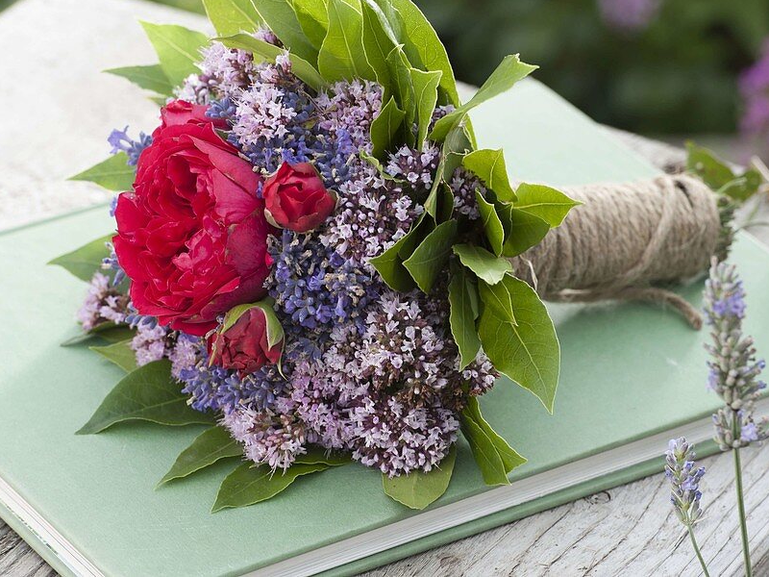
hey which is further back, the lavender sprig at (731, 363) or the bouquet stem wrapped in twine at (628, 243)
The bouquet stem wrapped in twine is farther.
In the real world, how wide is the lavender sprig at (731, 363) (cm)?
roughly 1.5 cm
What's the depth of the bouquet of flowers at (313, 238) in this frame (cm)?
The depth is 57.1 cm.
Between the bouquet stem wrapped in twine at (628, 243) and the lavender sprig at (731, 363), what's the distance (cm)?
That's roughly 16.8 cm.
